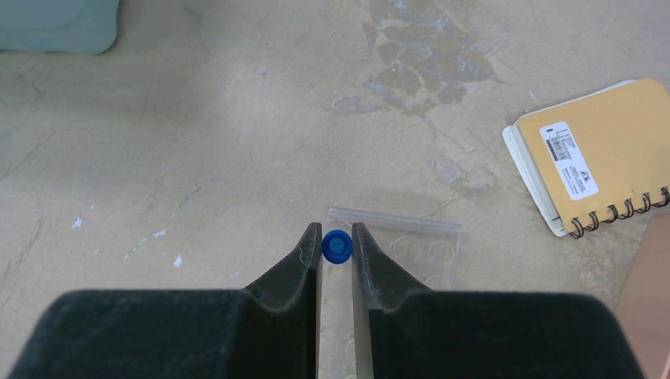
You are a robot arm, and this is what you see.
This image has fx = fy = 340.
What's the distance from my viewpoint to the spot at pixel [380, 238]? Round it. about 0.22 m
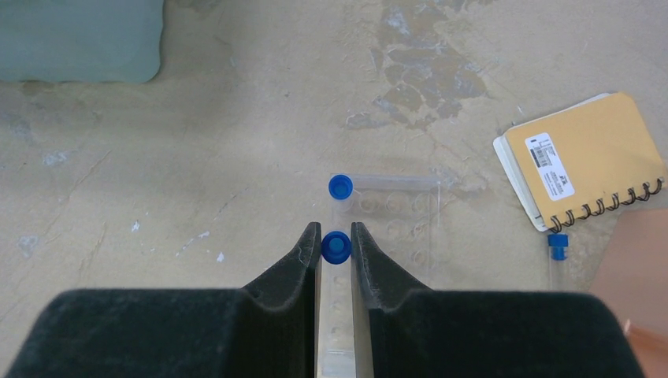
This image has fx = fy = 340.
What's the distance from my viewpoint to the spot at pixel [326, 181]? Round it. about 0.27 m
